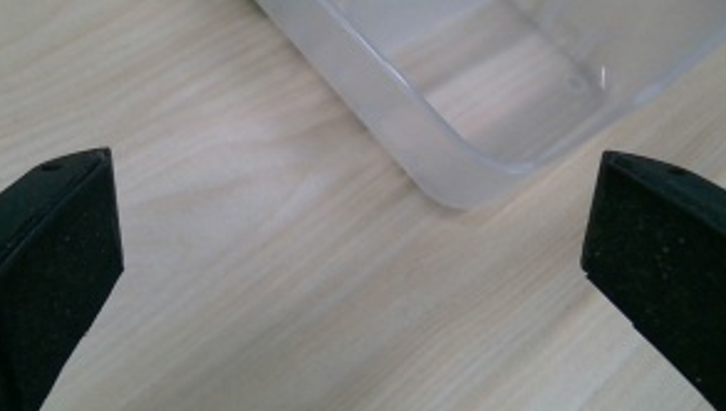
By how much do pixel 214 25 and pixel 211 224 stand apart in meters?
0.099

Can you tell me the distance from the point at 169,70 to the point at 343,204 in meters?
0.096

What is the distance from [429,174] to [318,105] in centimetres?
6.0

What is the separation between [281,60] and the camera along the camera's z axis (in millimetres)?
239

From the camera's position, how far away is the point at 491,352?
202mm

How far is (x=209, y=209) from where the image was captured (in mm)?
201

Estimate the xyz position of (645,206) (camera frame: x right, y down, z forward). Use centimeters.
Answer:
(4.4, 0.0, 8.9)

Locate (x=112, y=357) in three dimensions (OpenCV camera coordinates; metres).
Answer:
(-0.082, 0.050, 0.171)

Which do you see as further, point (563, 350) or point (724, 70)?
point (724, 70)

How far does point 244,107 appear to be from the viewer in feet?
0.736

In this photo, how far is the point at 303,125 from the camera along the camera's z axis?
227mm

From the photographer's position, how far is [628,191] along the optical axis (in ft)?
0.302

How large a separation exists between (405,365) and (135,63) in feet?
0.541

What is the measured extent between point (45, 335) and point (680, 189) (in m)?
0.095

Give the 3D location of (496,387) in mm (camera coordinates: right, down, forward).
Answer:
(46, 63, 197)

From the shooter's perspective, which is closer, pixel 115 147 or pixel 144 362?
pixel 144 362

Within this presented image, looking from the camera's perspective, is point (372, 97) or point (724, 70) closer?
point (372, 97)

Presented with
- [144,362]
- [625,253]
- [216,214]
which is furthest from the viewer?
[216,214]

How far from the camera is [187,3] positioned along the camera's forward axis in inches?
9.52

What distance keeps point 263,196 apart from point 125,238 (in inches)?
2.11

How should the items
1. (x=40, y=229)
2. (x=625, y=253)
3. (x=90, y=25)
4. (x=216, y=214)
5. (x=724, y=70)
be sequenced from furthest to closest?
(x=724, y=70) > (x=90, y=25) > (x=216, y=214) > (x=625, y=253) > (x=40, y=229)

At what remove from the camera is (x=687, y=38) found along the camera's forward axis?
23.6 cm

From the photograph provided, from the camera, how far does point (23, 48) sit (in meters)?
0.213
